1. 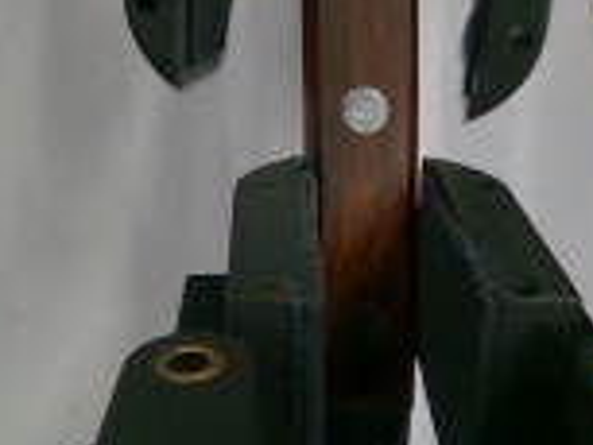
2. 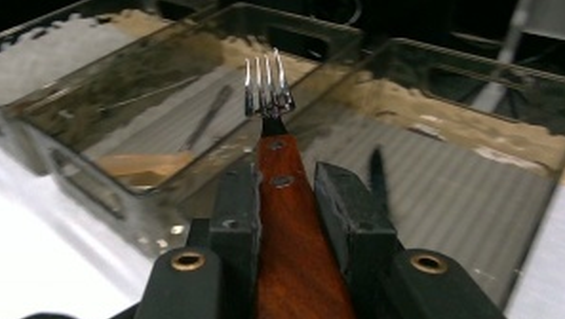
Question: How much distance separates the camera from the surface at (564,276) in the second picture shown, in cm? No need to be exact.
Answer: 27 cm

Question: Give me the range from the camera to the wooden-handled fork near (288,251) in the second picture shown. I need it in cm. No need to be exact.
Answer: 9 cm

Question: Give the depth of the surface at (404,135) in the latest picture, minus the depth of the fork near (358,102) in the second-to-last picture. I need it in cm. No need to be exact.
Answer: 29 cm

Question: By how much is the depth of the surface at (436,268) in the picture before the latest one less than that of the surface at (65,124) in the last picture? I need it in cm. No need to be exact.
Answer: 26 cm

